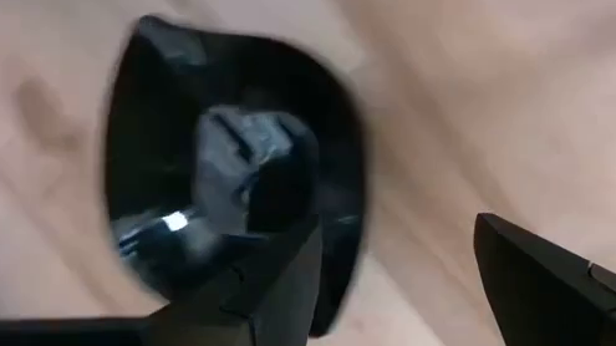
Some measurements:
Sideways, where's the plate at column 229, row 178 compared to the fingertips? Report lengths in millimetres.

Left by 57 mm

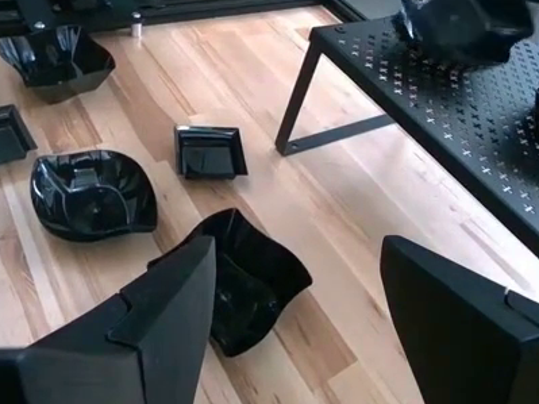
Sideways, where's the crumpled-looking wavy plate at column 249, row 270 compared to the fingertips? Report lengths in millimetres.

Left by 22 mm

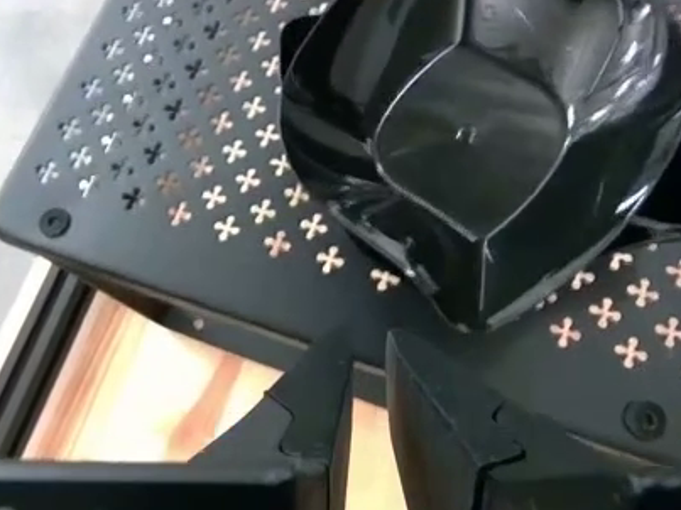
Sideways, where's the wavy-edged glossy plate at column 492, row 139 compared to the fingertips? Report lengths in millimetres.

Right by 30 mm

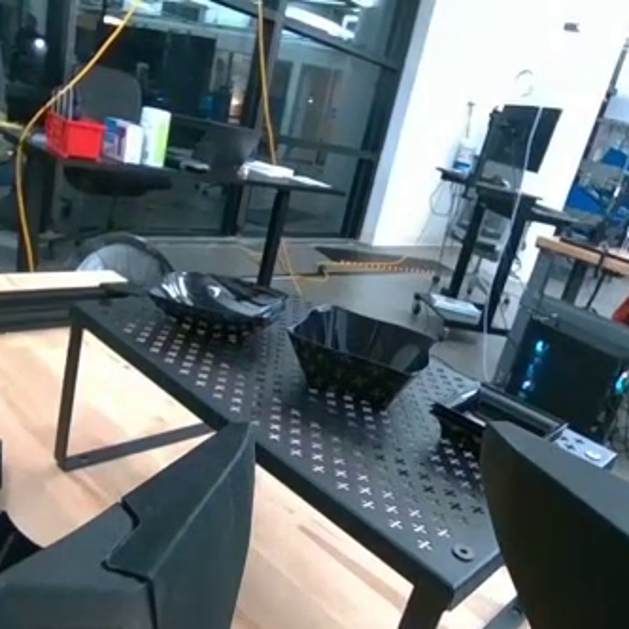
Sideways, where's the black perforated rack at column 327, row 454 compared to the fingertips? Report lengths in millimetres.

Left by 7 mm

